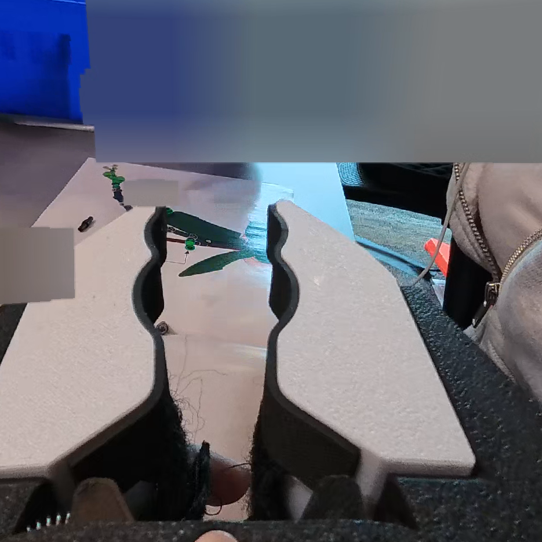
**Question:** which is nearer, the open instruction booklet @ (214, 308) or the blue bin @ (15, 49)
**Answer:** open instruction booklet

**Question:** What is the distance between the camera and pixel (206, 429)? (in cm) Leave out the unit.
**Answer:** 19.3

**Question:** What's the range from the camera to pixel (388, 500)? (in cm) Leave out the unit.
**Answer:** 6.8

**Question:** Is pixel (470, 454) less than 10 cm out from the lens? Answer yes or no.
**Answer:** Yes.

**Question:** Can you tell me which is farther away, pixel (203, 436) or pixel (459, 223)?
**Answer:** pixel (459, 223)

